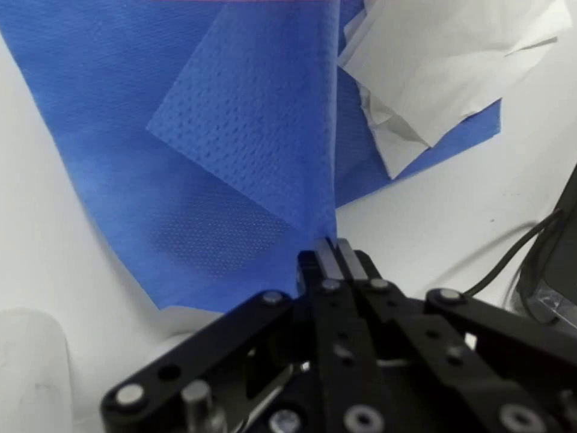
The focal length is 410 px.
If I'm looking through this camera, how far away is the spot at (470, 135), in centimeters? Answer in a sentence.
From where the picture was taken, the spot at (470, 135) is about 40.8 cm away.
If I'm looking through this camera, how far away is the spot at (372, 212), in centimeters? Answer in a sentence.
From where the picture was taken, the spot at (372, 212) is about 41.9 cm away.
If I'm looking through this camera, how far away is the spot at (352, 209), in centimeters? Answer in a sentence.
From where the picture was taken, the spot at (352, 209) is about 40.5 cm away.
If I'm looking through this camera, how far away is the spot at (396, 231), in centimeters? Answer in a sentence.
From where the picture was taken, the spot at (396, 231) is about 44.9 cm away.
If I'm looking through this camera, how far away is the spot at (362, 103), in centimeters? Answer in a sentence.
From where the picture was taken, the spot at (362, 103) is about 33.4 cm away.
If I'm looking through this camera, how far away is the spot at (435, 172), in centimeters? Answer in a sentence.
From where the picture was taken, the spot at (435, 172) is about 42.9 cm away.
